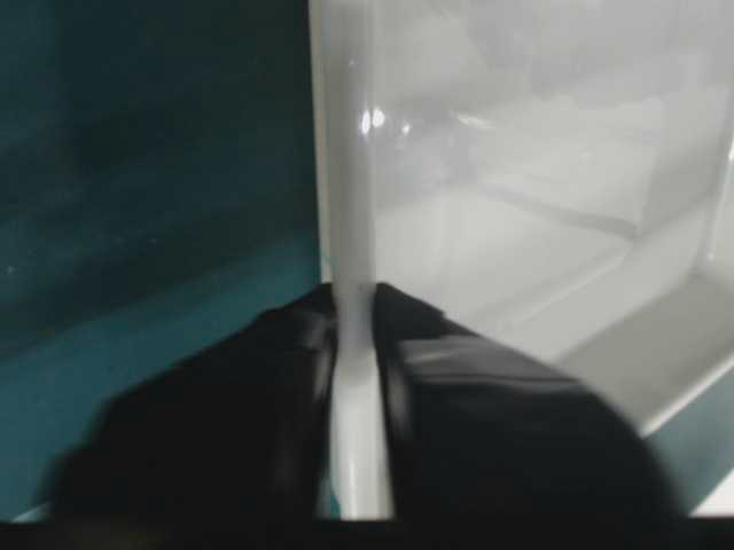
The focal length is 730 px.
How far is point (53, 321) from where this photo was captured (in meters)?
0.138

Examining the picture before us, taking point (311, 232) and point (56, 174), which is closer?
point (56, 174)

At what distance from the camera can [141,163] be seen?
0.135 metres

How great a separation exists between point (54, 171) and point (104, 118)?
13 millimetres

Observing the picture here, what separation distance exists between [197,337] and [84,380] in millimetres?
25

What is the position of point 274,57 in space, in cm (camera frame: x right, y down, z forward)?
(-1.5, -4.1, 14.1)

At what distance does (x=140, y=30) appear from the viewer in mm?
124

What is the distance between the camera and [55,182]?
0.416 feet

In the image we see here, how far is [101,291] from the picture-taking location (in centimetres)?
14.1

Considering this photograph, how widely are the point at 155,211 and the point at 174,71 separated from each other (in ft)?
0.088

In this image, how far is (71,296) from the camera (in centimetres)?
13.8

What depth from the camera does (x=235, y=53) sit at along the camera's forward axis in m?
0.136

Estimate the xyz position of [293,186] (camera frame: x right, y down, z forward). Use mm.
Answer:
(-13, -18, 156)

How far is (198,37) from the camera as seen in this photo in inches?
5.13

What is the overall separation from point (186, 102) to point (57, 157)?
0.082ft

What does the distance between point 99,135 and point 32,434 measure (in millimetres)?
62

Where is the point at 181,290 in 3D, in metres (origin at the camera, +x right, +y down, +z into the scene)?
(-0.036, 0.004, 0.151)

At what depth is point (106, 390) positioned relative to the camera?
15.1 cm

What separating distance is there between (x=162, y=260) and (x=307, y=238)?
1.41 inches

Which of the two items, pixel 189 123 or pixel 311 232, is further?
pixel 311 232

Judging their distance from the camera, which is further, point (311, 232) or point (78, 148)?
point (311, 232)
